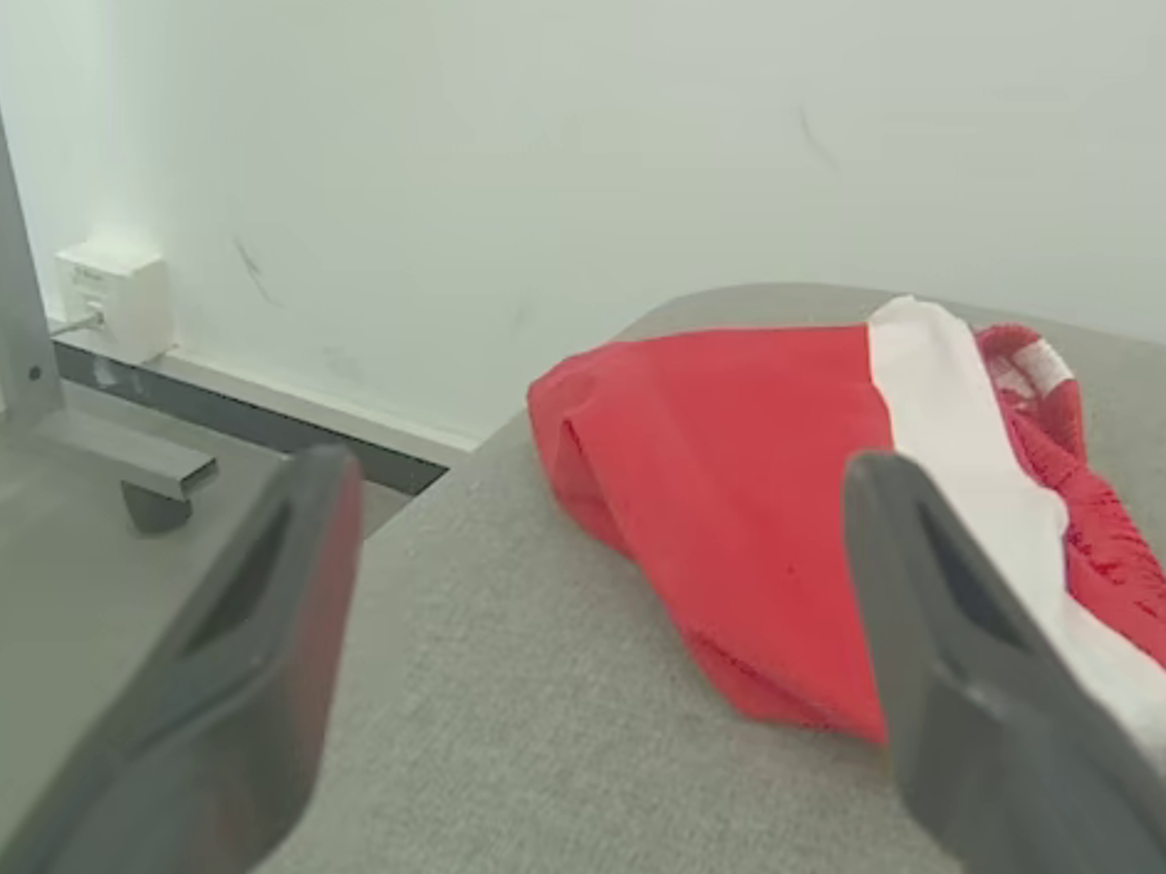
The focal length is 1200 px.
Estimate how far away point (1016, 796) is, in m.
0.075
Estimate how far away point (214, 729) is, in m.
0.077
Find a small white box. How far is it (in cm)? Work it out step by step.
Position in the image: (117, 273)
Edge pixels: (109, 243), (132, 362)
Size in the image = sqrt((132 - 109)^2 + (362 - 243)^2) = 121 px
Physical size: about 10.4 cm
Distance = focal length * physical size / size in the image = 1200 * 10.4 / 121 = 103.1 cm
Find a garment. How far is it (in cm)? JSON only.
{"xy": [699, 429], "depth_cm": 36.6}
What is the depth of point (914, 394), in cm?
37.9
